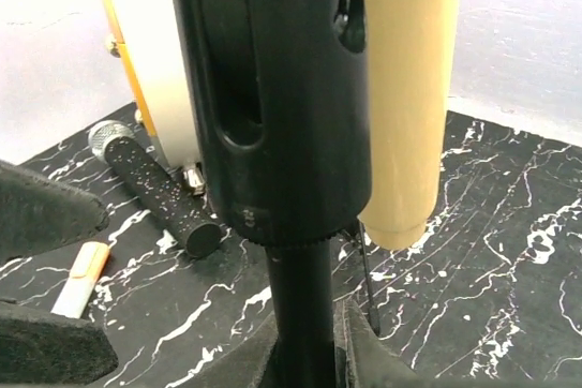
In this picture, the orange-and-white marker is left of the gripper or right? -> Left
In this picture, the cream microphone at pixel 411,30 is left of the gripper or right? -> Right
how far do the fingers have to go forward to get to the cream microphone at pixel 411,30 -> Approximately 2.8 cm
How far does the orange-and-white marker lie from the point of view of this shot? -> Approximately 40.5 cm
